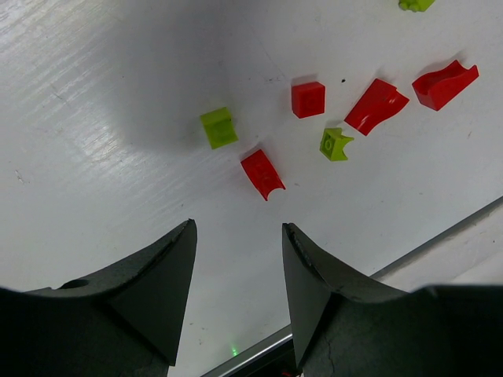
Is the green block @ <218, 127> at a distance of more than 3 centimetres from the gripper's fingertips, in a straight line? Yes
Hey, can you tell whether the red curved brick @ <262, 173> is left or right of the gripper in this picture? Right
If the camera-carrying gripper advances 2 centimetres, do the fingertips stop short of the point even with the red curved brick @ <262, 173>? Yes
